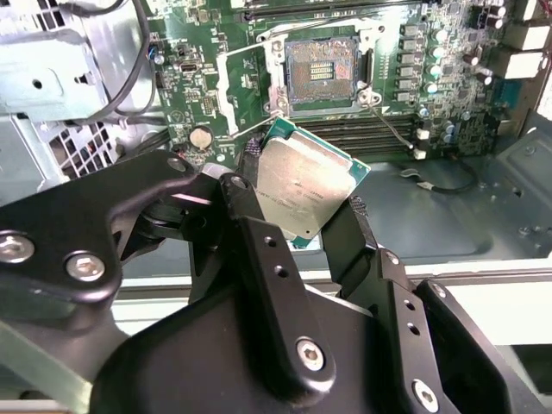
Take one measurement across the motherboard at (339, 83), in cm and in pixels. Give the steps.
True span: about 30.2 cm
Edge pixels: (157, 83), (519, 83)
Apparent span = 519 - 157 = 362 px
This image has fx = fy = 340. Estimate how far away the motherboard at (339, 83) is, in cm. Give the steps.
Depth = focal length * true span / apparent span = 340 * 30.2 / 362 = 28.4 cm
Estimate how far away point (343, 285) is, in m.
0.131
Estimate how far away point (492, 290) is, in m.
0.217
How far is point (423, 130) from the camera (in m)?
0.298
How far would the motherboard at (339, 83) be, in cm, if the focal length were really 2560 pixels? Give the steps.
Depth = focal length * true span / apparent span = 2560 * 30.2 / 362 = 213.6 cm
